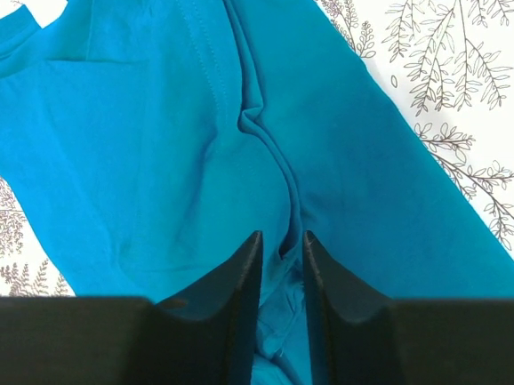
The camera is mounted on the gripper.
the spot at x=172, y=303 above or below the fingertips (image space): below
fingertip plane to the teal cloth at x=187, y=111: 7 centimeters
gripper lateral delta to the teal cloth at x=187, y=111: left: 5 centimeters
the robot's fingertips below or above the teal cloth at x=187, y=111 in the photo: below
